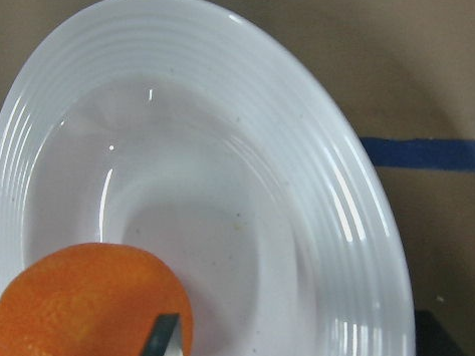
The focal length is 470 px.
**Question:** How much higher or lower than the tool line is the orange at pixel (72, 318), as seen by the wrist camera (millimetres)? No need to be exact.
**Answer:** 3 up

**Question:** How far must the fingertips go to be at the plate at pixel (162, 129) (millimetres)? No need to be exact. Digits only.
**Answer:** 94

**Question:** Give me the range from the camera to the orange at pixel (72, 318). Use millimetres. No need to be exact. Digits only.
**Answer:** 161

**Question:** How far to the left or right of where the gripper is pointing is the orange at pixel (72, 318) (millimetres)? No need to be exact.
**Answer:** 75 to the left

